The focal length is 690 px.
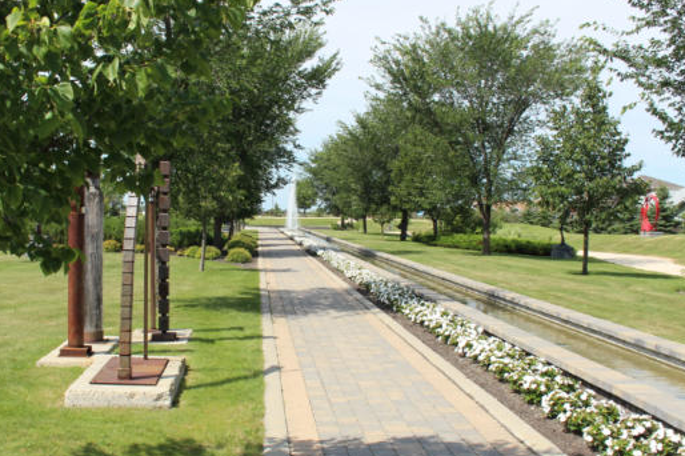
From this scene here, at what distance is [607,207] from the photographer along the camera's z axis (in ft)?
79.9

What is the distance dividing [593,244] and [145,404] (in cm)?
4087

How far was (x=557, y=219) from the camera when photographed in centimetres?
2577

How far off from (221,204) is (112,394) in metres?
17.7

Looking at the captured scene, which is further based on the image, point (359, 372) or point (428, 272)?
point (428, 272)

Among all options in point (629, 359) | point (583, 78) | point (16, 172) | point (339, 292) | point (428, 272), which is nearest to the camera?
point (16, 172)

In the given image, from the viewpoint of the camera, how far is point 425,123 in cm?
3577

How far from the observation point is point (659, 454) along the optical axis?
558cm

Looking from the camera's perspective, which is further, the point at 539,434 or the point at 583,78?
the point at 583,78

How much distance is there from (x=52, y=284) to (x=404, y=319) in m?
9.62

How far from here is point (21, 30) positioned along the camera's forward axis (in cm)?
284

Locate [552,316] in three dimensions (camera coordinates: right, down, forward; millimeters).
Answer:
(4308, 1836, 14365)

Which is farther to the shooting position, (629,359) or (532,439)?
(629,359)

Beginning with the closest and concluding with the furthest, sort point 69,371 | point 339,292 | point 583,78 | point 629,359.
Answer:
point 69,371 < point 629,359 < point 339,292 < point 583,78

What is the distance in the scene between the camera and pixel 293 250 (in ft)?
120

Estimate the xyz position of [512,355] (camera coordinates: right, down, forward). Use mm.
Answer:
(2153, 1623, 8814)

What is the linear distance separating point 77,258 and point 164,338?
6.96m

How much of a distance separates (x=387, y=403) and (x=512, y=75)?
2668cm

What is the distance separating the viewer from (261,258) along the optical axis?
3035 centimetres

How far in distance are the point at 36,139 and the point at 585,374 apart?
688 centimetres

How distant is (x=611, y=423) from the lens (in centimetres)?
629

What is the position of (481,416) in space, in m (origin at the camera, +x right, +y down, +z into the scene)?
(1.42, 1.93, 7.05)

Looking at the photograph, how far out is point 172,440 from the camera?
19.5 ft
